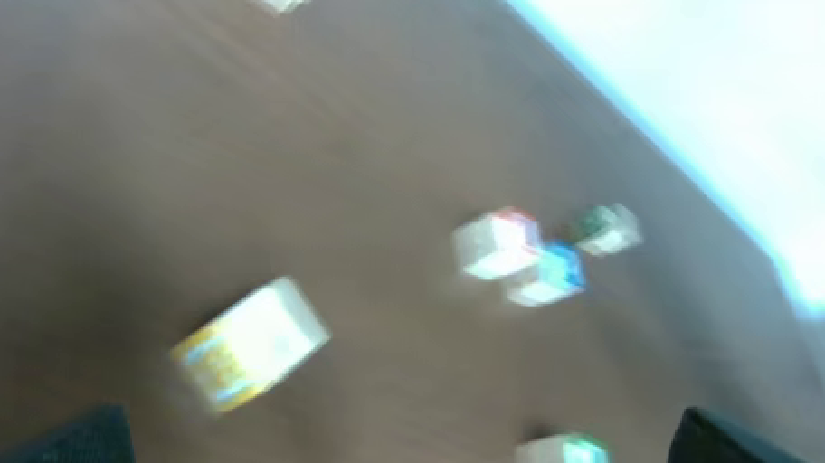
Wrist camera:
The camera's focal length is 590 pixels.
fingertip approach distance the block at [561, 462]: 149 mm.
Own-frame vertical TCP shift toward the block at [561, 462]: Down.
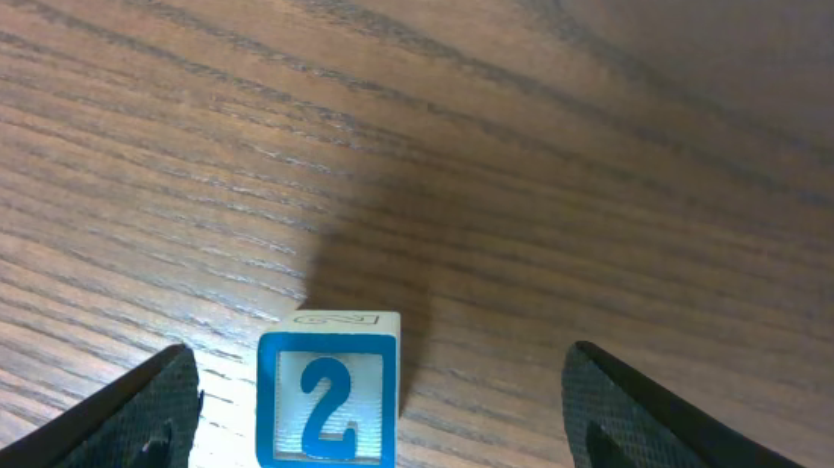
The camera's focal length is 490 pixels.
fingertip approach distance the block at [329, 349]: 9 mm.
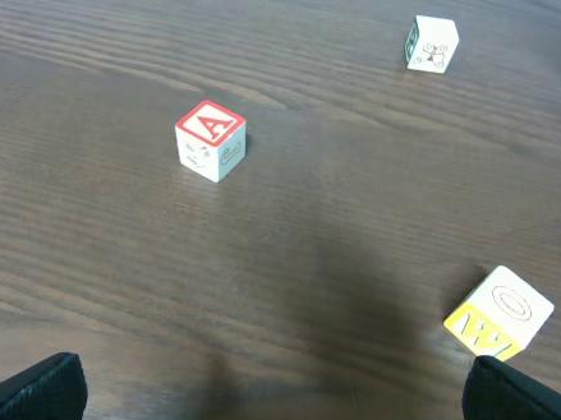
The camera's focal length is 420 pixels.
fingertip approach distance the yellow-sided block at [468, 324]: 85 mm.
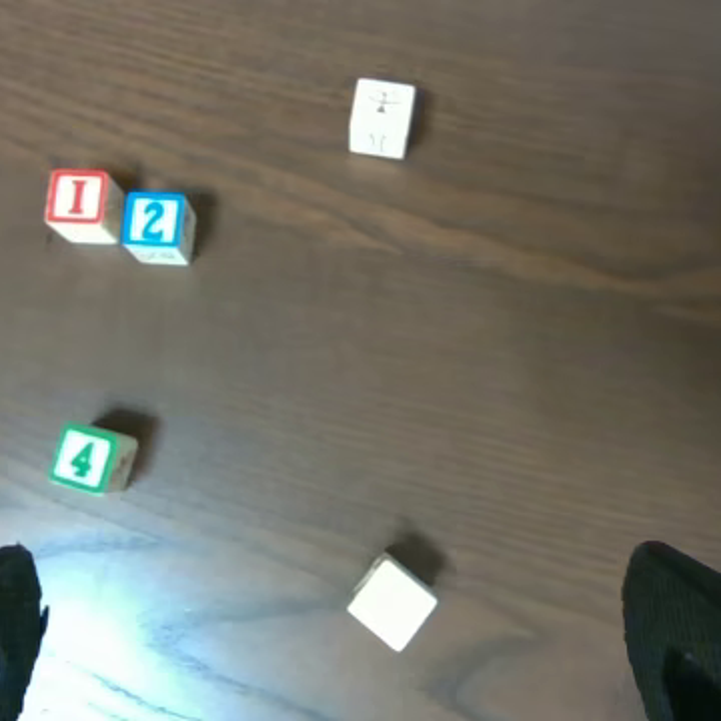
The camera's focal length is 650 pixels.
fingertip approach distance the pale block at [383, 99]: 294 mm.
